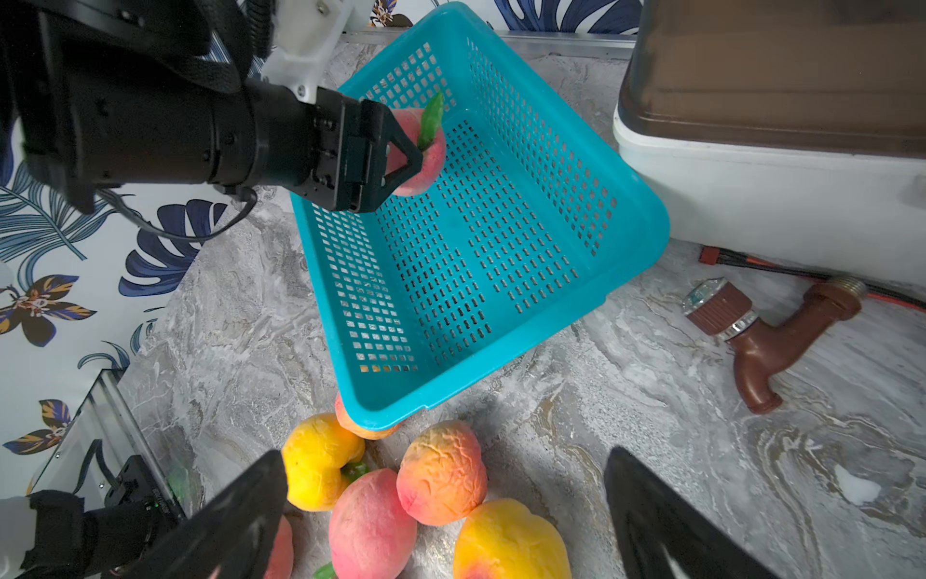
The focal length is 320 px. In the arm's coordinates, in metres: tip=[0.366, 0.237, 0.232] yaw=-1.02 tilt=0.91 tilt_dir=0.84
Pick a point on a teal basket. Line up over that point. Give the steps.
Teal basket: at (451, 278)
Where the gripper would land: (535, 441)
Error right in the image ≈ -0.077 m
Error up in the image ≈ 0.154 m
Image right, in the arm's axes = (cos(yaw), sin(yaw)) = (cos(-1.02), sin(-1.02)) = (0.523, -0.852)
Image up, in the arm's axes = (-sin(yaw), cos(yaw)) = (0.852, 0.523)
Move = error right × image right + error up × image up = -0.077 × (0.523, -0.852) + 0.154 × (0.852, 0.523) = (0.091, 0.146) m
New position = tip + move = (0.366, 0.237) + (0.091, 0.146) = (0.457, 0.383) m
Length of the move = √(0.091² + 0.146²) = 0.172 m
Already lined up (within 0.02 m)? 0.172 ≥ 0.02, so no
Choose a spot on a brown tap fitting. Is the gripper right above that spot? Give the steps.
Brown tap fitting: at (769, 348)
Where the gripper would land: (535, 441)
Error right in the image ≈ 0.170 m
Error up in the image ≈ 0.059 m
Image right, in the arm's axes = (cos(yaw), sin(yaw)) = (cos(-1.02), sin(-1.02)) = (0.523, -0.852)
Image up, in the arm's axes = (-sin(yaw), cos(yaw)) = (0.852, 0.523)
Move = error right × image right + error up × image up = 0.170 × (0.523, -0.852) + 0.059 × (0.852, 0.523) = (0.139, -0.114) m
New position = tip + move = (0.366, 0.237) + (0.139, -0.114) = (0.505, 0.123) m
Length of the move = √(0.139² + (-0.114)²) = 0.180 m
Lined up (within 0.02 m)? 0.180 ≥ 0.02, so no
